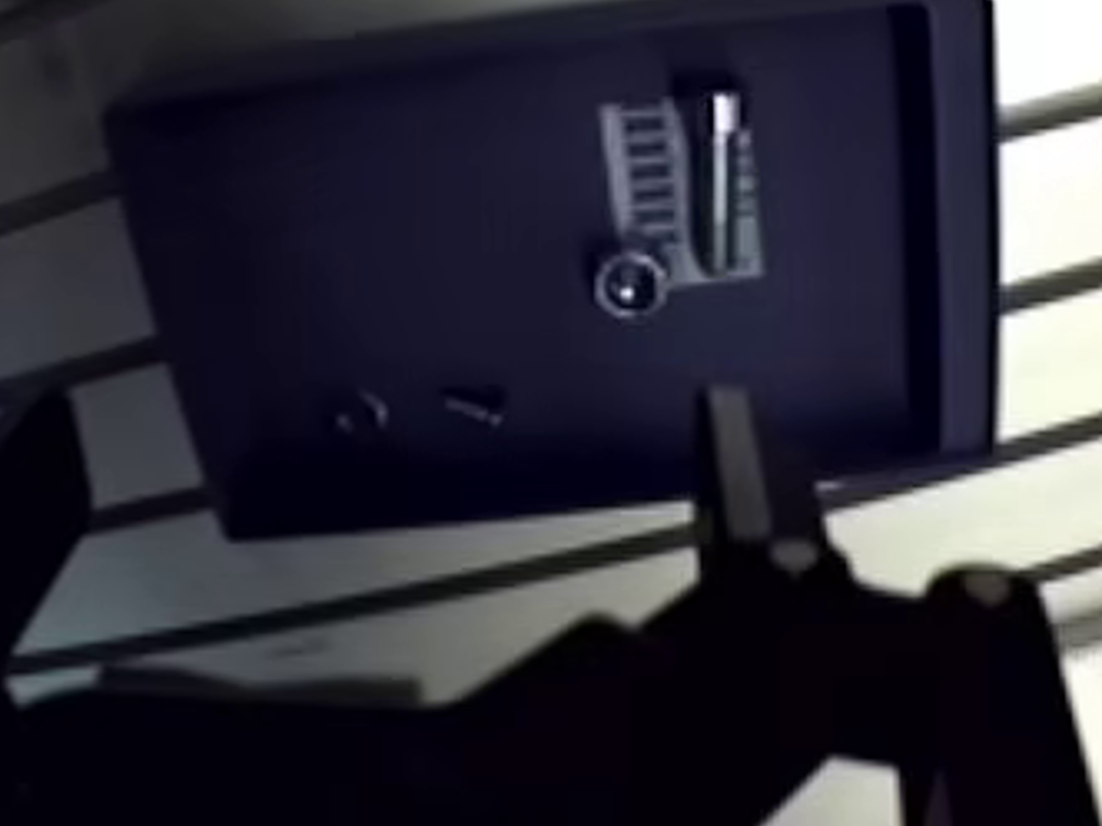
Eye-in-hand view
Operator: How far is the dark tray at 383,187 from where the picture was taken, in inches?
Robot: 12.5
